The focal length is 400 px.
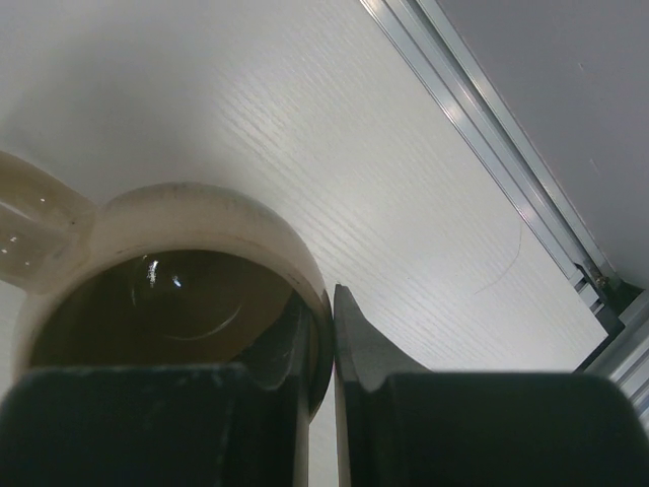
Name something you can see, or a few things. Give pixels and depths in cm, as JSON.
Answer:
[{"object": "tan mug", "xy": [183, 228], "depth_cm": 10.5}]

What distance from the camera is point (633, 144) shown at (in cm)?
21.5

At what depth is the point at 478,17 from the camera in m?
0.210

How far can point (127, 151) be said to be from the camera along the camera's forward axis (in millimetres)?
170

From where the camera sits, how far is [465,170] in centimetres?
22.1

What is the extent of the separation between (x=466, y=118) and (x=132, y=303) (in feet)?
0.636

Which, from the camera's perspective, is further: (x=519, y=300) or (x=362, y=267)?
(x=519, y=300)

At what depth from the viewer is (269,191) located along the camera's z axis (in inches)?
7.57

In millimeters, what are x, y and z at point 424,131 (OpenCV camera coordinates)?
(52, -61, 206)

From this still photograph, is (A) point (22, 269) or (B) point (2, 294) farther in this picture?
(B) point (2, 294)

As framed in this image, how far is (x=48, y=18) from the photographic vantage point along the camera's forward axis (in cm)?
14.9

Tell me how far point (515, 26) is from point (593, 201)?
14.6cm

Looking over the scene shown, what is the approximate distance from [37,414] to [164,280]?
0.138m

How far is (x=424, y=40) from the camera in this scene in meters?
0.201

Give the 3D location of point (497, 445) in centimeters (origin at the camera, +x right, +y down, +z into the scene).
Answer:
(1.3, 1.5, 3.0)

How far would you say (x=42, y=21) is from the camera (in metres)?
0.149

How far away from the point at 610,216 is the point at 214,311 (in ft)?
0.917

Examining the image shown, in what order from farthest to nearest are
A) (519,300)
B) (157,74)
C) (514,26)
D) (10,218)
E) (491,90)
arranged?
(519,300) → (491,90) → (514,26) → (157,74) → (10,218)
